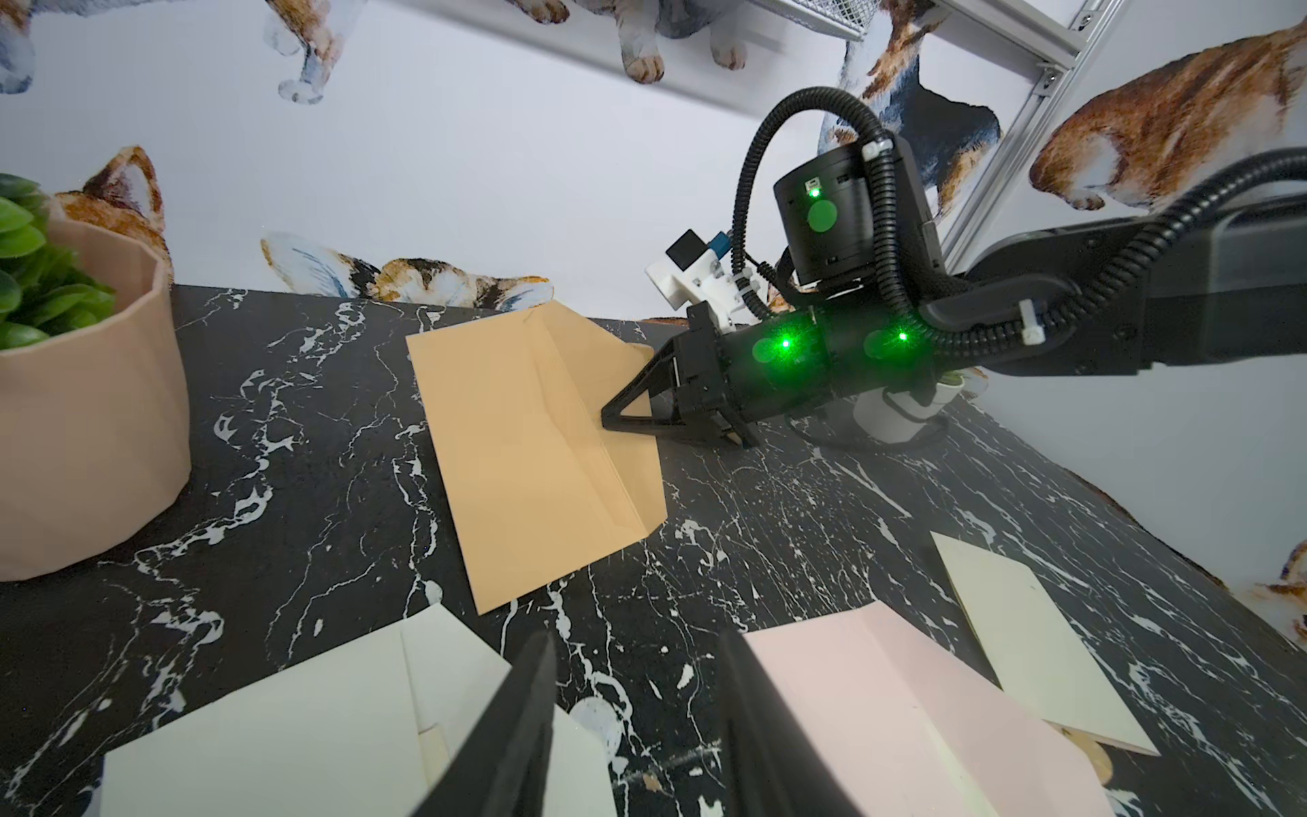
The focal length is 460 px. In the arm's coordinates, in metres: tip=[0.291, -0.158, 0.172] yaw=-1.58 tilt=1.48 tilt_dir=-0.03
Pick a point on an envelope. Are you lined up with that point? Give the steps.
Envelope: pixel (551, 483)
Where the gripper would land if lowered straight down: below the picture
Error right in the picture: about -0.027 m
Error up in the picture: about 0.183 m
Picture right, in the arm's axes = (cos(yaw), sin(yaw)) = (cos(-1.58), sin(-1.58)) = (-0.009, -1.000)
Picture up, in the arm's axes = (-sin(yaw), cos(yaw)) = (1.000, -0.009)
Move = error right * picture right + error up * picture up = -0.027 * (-0.009, -1.000) + 0.183 * (1.000, -0.009) = (0.183, 0.025) m
New position = tip + move = (0.291, -0.158) + (0.183, 0.025) = (0.474, -0.133) m
Length of the move = sqrt(0.183^2 + 0.025^2) = 0.185 m
Lined up (within 0.02 m)? 0.185 >= 0.02, so no
